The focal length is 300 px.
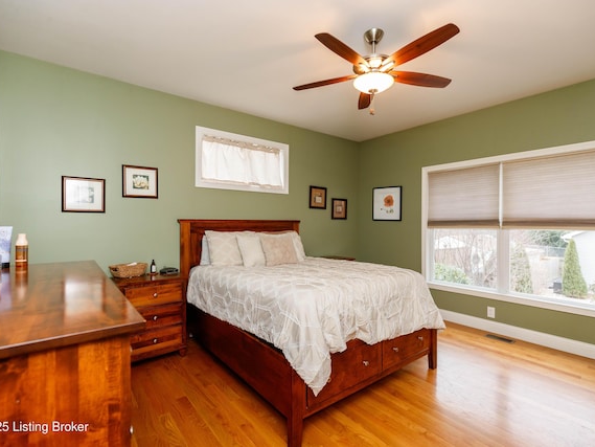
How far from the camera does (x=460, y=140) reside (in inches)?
150

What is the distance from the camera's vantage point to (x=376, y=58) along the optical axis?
203 cm

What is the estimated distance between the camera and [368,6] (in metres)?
1.93

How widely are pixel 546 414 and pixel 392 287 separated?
4.21ft

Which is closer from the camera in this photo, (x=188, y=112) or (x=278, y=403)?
(x=278, y=403)

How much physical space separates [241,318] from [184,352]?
42.6 inches

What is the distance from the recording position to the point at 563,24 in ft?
6.74

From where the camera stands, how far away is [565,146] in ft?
9.82

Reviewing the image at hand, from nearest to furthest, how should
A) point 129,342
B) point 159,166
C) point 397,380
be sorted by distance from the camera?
point 129,342
point 397,380
point 159,166

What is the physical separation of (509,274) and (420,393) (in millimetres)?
2031

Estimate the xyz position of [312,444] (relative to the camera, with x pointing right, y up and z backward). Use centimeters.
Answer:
(9, -131, -180)

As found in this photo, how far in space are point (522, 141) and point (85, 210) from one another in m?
4.53

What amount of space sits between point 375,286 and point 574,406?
1.61m

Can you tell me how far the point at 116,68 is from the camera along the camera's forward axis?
2.80 meters

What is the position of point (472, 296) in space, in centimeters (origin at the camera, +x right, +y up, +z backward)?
(217, -91, -372)

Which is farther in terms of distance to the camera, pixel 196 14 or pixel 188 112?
pixel 188 112

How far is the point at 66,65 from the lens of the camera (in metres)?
2.76

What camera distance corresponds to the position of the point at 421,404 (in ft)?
7.06

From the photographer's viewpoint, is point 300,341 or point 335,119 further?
point 335,119

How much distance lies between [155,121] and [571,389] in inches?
175

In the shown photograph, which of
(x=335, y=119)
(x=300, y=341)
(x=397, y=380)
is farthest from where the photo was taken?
(x=335, y=119)

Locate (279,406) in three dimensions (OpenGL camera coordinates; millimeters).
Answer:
(-108, -1135, -1892)

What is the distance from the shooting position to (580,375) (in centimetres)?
254
